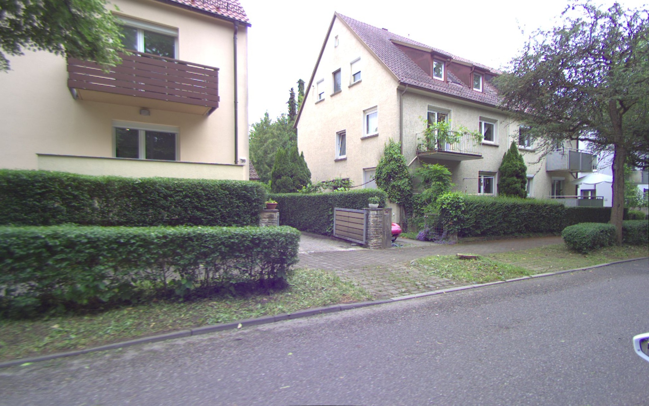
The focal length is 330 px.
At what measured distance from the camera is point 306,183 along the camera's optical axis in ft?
49.5

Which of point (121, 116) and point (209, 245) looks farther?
point (121, 116)

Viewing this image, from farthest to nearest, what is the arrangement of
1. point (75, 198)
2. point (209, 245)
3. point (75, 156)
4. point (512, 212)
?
point (512, 212) > point (75, 156) > point (75, 198) > point (209, 245)

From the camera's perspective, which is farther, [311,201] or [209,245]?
[311,201]

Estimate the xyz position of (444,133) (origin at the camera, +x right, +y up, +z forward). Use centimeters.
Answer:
(539, 318, 1524)

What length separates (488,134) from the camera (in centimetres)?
2062

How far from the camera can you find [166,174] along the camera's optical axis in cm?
828

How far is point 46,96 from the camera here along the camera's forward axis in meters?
8.57

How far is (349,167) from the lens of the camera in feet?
59.4

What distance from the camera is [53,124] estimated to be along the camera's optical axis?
28.3ft

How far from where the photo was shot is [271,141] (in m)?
29.4

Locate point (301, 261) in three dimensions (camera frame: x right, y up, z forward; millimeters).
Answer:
(-605, -1270, 7876)

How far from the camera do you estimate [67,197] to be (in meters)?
6.45

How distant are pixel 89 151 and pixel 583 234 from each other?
1485 centimetres

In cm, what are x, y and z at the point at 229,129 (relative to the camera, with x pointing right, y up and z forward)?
(-322, 241, 1099)

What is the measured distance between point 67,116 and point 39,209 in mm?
3725

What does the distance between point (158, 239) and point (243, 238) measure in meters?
1.08

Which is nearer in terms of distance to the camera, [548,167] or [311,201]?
[311,201]

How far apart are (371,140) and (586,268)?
10288 mm

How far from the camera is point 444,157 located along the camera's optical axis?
17019 mm

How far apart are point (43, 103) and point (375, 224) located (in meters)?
9.60

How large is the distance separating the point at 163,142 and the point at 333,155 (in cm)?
923

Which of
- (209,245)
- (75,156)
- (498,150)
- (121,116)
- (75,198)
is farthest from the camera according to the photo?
(498,150)
